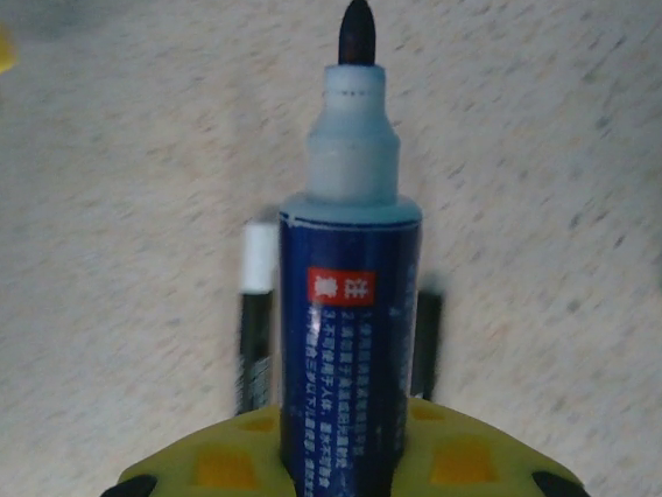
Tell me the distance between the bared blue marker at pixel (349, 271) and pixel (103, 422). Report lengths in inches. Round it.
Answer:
approx. 11 in
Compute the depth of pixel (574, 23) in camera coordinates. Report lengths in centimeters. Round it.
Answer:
approx. 17 cm
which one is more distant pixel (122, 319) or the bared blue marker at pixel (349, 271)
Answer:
pixel (122, 319)
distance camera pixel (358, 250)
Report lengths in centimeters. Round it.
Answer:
approx. 6 cm
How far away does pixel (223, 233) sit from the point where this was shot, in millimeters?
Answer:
approx. 230 mm
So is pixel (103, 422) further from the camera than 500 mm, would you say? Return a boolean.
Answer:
false
